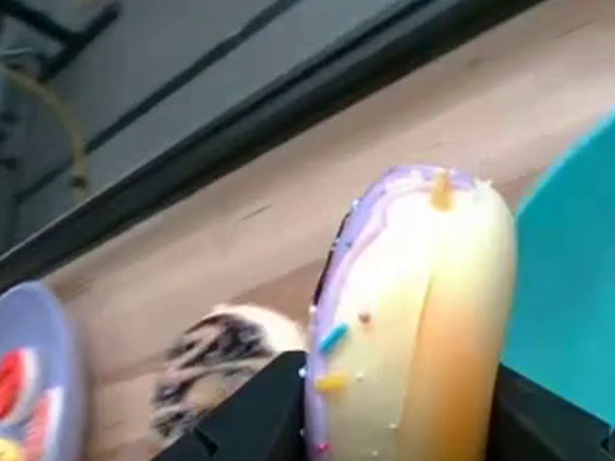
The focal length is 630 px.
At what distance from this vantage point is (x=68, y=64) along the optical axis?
10.865 feet

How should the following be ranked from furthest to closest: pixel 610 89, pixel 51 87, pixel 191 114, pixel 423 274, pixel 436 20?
pixel 51 87 → pixel 191 114 → pixel 436 20 → pixel 610 89 → pixel 423 274

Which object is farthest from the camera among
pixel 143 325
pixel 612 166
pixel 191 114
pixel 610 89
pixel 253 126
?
pixel 191 114

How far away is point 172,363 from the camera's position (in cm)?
25.8

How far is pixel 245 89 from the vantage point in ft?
6.451

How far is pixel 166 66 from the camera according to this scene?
2450mm

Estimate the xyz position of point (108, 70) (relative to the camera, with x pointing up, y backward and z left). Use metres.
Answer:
(0.708, -2.871, 0.881)

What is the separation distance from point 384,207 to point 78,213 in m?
0.357

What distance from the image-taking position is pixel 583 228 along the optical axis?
16.9 cm

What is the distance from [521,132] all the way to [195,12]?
2397 mm

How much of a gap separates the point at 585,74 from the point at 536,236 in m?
0.064

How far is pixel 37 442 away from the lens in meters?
0.337

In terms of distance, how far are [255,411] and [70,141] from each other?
3.096 meters

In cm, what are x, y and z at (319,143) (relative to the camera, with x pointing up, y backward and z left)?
(3.8, -28.4, -0.5)

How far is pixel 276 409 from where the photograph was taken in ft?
0.262

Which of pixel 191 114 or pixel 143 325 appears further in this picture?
pixel 191 114

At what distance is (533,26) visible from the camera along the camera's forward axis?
221mm

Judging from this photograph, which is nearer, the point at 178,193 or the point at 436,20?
the point at 436,20

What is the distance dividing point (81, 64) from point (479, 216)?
3371 millimetres

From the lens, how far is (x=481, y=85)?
22.9 centimetres

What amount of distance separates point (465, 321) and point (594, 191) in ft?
0.339

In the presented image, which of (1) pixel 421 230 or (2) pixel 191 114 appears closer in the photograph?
(1) pixel 421 230

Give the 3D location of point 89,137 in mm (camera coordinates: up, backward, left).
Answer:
(397, -2788, 944)
